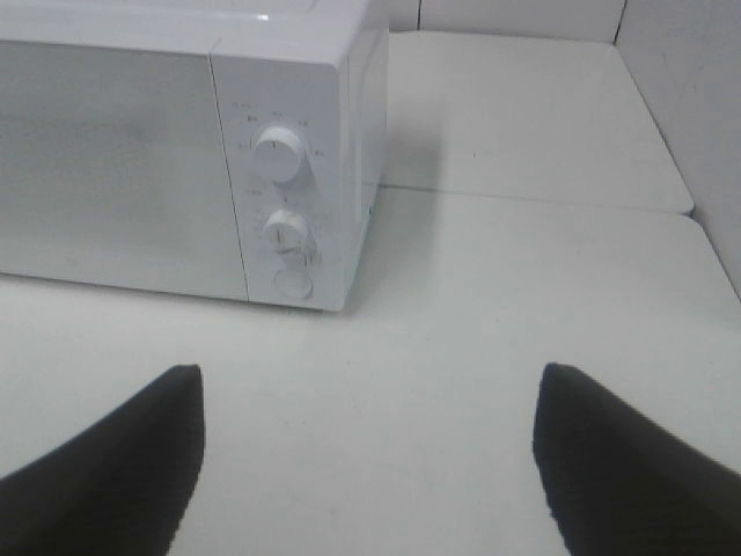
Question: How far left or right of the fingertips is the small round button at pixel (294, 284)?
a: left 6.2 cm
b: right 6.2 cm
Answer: a

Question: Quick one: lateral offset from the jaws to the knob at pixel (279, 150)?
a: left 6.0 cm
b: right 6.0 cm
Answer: a

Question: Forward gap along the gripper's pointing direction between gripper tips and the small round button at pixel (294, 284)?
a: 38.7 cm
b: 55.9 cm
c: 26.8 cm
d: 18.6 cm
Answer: a

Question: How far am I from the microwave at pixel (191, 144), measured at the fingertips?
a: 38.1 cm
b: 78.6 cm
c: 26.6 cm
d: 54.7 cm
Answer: a

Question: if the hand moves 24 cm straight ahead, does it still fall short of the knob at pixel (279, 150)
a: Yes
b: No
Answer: a

